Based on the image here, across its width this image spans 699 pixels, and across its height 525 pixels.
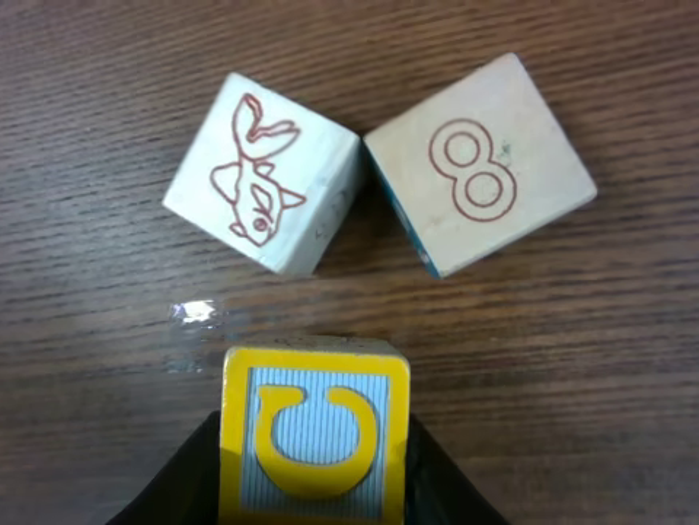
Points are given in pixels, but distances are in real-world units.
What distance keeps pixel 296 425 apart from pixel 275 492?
1.1 centimetres

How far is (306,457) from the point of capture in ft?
0.235

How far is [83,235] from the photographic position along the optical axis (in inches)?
4.97

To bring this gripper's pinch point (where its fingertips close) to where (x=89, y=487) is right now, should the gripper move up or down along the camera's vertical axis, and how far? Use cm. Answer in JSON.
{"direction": "down", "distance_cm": 2.7}

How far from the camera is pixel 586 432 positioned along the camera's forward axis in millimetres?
109

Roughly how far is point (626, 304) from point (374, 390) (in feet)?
0.226

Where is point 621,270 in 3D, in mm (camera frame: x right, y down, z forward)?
(60, 2, 110)

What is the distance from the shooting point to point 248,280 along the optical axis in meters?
0.120

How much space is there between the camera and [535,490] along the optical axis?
0.110 meters

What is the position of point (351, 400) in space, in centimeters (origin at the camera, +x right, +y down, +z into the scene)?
(0.0, 2.1, 7.3)

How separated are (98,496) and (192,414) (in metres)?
0.037

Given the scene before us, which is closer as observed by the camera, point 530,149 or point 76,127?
point 530,149

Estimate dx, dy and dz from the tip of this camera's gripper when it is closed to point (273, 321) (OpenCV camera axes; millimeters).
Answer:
(-12, -20, 24)

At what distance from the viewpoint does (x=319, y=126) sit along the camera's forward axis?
88 mm

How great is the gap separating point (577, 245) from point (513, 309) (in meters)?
0.020

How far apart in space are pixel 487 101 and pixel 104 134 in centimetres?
10.2

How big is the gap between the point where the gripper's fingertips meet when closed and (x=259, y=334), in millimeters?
33

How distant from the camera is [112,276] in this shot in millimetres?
125

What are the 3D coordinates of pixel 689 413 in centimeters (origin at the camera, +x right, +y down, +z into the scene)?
(7.3, 3.3, 10.7)

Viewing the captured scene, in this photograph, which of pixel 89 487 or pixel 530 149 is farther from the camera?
pixel 89 487

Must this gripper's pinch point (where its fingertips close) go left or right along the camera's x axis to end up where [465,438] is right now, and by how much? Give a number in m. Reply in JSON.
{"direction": "right", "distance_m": 0.035}

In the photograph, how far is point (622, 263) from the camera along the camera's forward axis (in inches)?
4.32

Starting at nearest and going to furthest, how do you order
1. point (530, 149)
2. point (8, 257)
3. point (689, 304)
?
point (530, 149) → point (689, 304) → point (8, 257)

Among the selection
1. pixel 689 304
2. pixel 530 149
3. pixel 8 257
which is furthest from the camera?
pixel 8 257

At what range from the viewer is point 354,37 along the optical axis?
0.388 ft

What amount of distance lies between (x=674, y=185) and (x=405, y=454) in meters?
0.085
